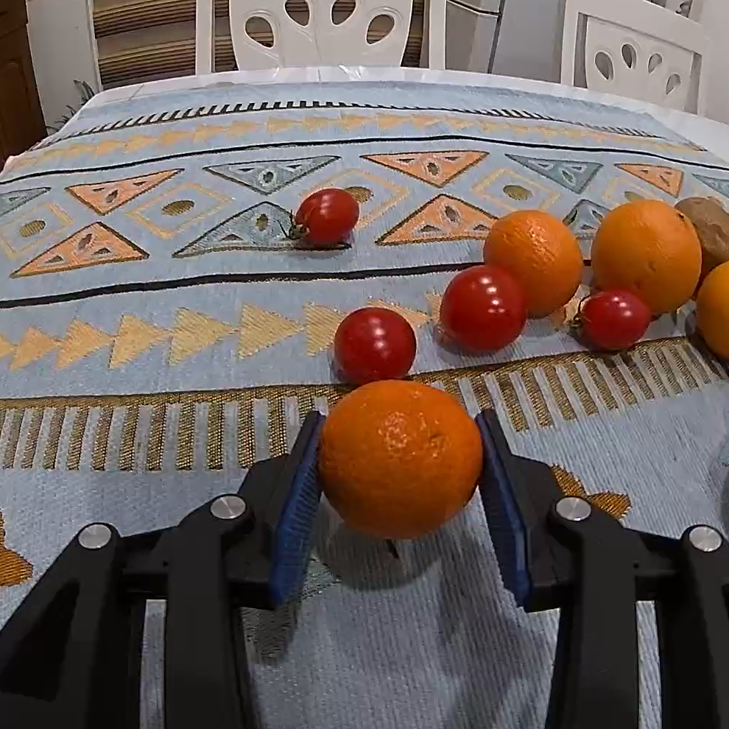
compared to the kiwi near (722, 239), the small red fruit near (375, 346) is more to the left in this shot.
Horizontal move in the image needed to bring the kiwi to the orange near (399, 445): left.
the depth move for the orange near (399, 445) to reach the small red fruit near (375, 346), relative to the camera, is farther
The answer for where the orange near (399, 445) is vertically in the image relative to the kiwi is down.
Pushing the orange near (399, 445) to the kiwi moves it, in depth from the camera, farther
